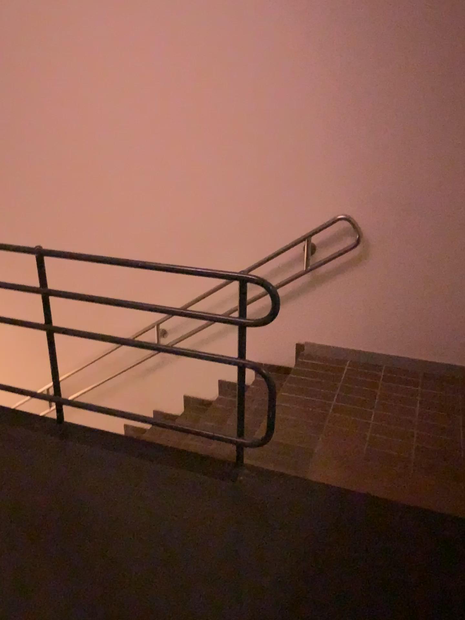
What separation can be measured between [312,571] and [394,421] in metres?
1.04

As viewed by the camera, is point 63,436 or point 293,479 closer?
point 293,479

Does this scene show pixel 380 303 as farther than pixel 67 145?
No

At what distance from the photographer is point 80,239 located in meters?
3.61

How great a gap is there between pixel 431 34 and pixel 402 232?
0.96 metres

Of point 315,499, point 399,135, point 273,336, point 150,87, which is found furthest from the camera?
point 273,336

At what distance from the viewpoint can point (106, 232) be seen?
139 inches

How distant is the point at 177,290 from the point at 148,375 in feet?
2.41

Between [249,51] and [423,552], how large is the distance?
2.49 metres

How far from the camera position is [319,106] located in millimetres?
2727

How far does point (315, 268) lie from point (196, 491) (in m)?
1.51

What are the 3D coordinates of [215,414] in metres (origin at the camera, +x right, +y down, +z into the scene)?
(-0.10, 0.71, 3.29)

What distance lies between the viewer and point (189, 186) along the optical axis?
10.4 feet

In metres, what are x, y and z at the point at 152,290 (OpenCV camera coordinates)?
(-0.55, -0.09, 3.57)

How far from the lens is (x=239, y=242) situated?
3.18 meters

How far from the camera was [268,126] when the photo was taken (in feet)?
9.38

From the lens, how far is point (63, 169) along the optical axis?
3445mm

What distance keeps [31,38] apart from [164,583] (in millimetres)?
3135

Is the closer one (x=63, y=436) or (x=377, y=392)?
(x=63, y=436)

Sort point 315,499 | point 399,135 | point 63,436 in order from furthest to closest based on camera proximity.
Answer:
1. point 399,135
2. point 63,436
3. point 315,499

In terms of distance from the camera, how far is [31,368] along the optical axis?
13.5ft

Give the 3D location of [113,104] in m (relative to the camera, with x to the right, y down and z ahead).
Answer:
(-0.72, -1.21, 3.15)

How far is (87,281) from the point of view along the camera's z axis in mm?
3559
